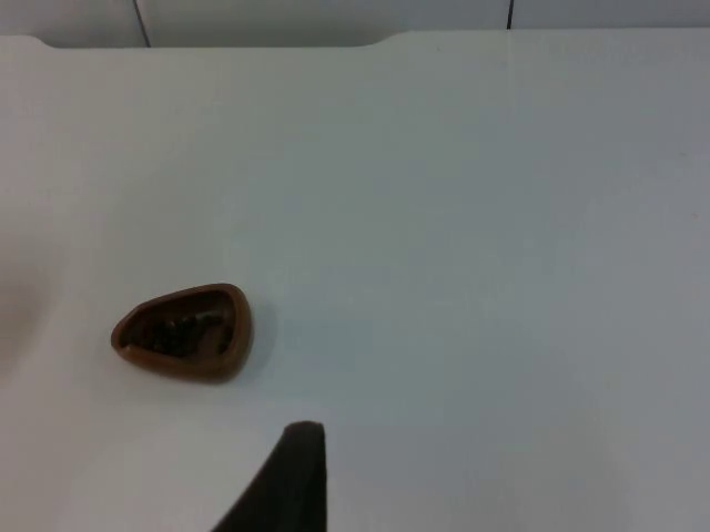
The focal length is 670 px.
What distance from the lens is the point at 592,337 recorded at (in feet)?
1.516

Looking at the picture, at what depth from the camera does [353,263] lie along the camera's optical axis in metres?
0.519

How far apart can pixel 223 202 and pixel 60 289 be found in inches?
5.71

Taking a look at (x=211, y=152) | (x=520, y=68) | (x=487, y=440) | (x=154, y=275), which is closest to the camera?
(x=487, y=440)

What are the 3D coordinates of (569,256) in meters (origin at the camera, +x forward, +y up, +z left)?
(0.510, 0.022, -0.162)

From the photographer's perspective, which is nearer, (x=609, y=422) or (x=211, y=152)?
(x=609, y=422)

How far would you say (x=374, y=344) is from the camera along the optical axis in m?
0.469

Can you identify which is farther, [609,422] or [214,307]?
[214,307]

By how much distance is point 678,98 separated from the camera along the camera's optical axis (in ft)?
2.047

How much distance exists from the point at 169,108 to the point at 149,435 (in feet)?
1.167

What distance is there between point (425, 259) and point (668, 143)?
24.7cm

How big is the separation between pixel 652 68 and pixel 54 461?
61.6 cm

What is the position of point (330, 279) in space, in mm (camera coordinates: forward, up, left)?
(510, 4, 18)

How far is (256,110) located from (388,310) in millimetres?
277

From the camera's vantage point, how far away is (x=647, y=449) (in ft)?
1.342

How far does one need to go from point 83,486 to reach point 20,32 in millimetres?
575

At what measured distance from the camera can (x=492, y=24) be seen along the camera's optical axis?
0.715 meters

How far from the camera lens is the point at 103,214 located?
57.1cm

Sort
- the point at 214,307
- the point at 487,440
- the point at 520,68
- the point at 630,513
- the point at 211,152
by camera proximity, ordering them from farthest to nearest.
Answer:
the point at 520,68, the point at 211,152, the point at 214,307, the point at 487,440, the point at 630,513

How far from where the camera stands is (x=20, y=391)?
462 millimetres

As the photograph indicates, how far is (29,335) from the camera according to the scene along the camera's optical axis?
0.493m

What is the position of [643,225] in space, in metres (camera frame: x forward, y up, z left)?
(0.526, 0.046, -0.224)

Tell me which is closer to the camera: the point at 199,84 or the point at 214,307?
the point at 214,307
